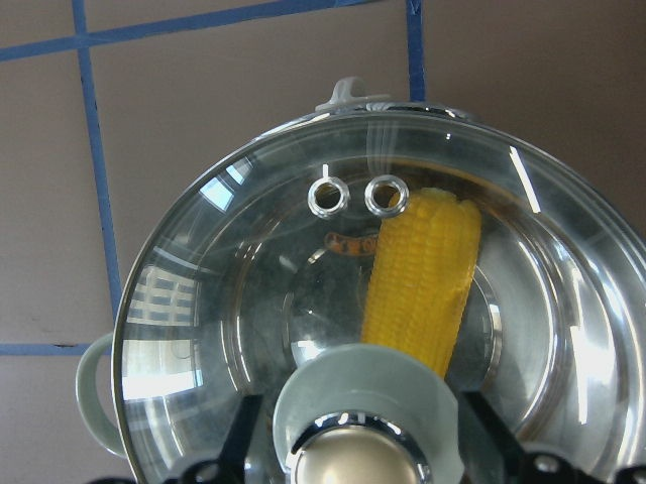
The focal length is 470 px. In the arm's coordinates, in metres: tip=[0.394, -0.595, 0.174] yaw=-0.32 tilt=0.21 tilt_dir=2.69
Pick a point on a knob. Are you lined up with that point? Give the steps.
Knob: at (354, 465)
Where the gripper would land: (360, 414)
Offset right in the picture ≈ 0.000 m
Offset up in the picture ≈ -0.007 m
Picture right, in the arm's axes = (cos(yaw), sin(yaw)) = (cos(-0.32), sin(-0.32)) = (0.949, -0.315)
Picture up, in the arm's axes = (-sin(yaw), cos(yaw)) = (0.315, 0.949)
Move = offset right * picture right + offset up * picture up = 0.000 * (0.949, -0.315) + (-0.007) * (0.315, 0.949) = (-0.002, -0.007) m
New position = tip + move = (0.394, -0.595) + (-0.002, -0.007) = (0.392, -0.602) m
Length of the move = sqrt((-0.002)^2 + (-0.007)^2) = 0.007 m
Lined up (within 0.02 m)? 0.007 < 0.02, so yes
